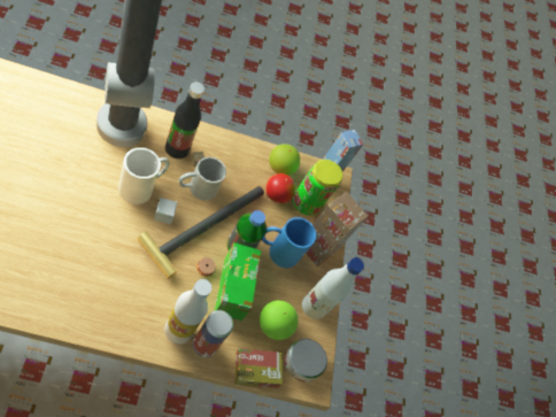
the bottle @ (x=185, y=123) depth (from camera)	1.42m
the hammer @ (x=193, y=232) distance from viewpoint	1.43m
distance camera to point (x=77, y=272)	1.33m
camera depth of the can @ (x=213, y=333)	1.22m
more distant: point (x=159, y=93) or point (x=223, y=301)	point (x=159, y=93)
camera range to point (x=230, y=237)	1.44m
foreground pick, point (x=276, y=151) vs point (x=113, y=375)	point (x=276, y=151)
